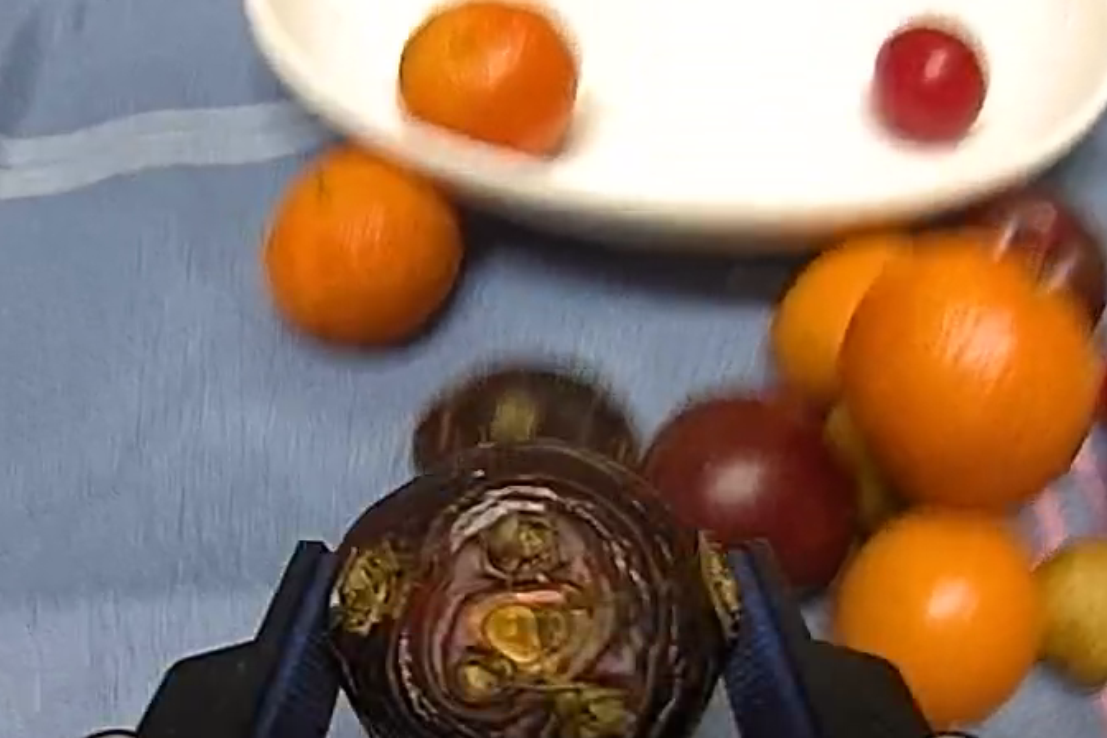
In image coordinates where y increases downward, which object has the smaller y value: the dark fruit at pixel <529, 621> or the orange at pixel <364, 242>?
The orange
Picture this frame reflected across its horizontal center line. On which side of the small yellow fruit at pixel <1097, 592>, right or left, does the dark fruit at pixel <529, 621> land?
Left
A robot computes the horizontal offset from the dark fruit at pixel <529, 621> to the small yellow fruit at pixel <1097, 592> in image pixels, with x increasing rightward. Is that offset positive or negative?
Positive
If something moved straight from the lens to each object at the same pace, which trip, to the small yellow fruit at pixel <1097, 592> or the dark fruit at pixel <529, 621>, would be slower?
The small yellow fruit
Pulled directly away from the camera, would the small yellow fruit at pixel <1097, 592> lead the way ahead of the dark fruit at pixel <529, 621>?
Yes
